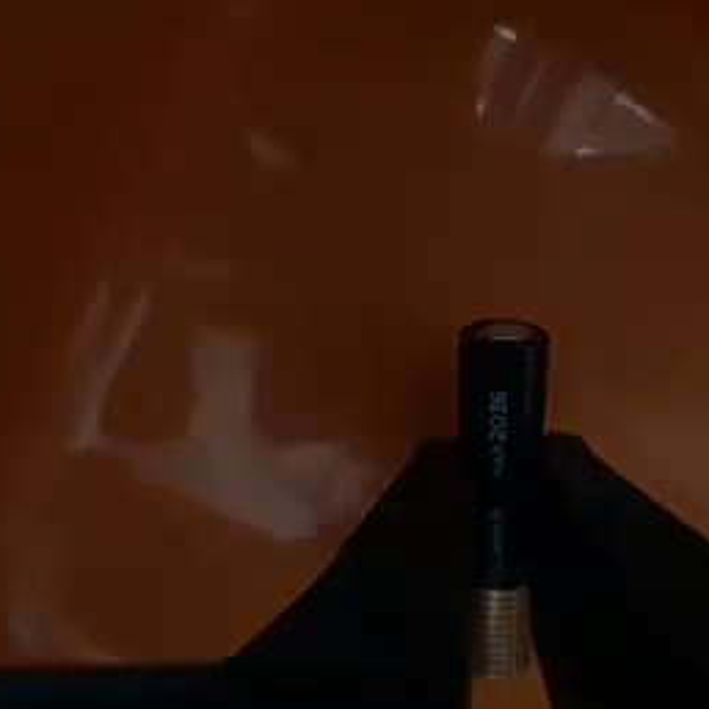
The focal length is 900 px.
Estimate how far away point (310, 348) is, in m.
0.12
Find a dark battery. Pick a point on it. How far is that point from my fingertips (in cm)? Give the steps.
Where the fingertips would meet: pixel (494, 479), depth: about 11.0 cm
Dark battery: pixel (500, 481), depth: about 9.6 cm
Forward = object depth - fingertip depth = 9.6 - 11.0 = -1.4 cm
Right of the fingertips: about -0.1 cm
Down from the fingertips: about -0.2 cm
Distance = sqrt(forward^2 + right^2 + down^2) = sqrt((-1.4)^2 + (-0.1)^2 + (-0.2)^2) = 1.4 cm
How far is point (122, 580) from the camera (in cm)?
12.4
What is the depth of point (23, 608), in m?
0.12
